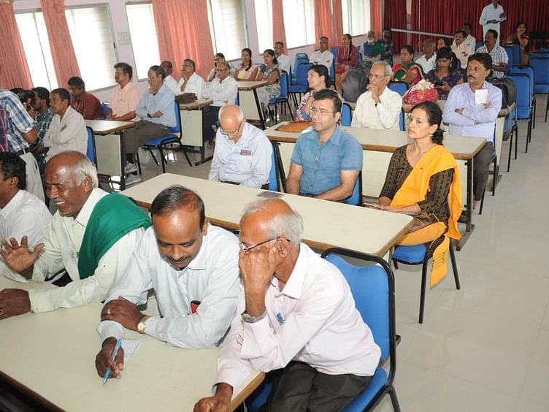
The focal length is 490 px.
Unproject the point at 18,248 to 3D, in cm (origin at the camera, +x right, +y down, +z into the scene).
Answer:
(-115, 19, 220)

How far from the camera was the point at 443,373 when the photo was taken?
254cm

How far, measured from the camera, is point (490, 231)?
4.05 m

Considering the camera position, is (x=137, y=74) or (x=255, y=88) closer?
(x=255, y=88)

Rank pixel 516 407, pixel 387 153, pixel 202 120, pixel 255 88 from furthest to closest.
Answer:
pixel 255 88
pixel 202 120
pixel 387 153
pixel 516 407

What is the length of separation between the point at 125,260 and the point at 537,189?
4238mm

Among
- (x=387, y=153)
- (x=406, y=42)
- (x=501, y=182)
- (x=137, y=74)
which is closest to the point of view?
(x=387, y=153)

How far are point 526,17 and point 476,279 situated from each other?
14.0 metres

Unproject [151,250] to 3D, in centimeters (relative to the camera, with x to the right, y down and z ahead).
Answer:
(-50, 18, 198)

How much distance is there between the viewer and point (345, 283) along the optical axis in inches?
65.9

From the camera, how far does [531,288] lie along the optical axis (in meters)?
3.21

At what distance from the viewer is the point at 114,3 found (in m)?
8.41

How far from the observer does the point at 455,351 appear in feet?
8.85

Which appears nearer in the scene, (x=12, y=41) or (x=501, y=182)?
(x=501, y=182)

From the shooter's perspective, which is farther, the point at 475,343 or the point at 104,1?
the point at 104,1

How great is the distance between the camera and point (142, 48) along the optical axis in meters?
9.12

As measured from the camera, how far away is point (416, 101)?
5227mm

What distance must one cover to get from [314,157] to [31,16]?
244 inches

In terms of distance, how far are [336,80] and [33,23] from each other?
17.3ft

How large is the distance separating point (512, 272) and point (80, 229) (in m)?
2.82

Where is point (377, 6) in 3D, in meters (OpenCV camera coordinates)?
(3.49, -6.80, 16.66)

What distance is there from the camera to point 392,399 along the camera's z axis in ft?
6.22

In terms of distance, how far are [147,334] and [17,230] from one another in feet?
3.79
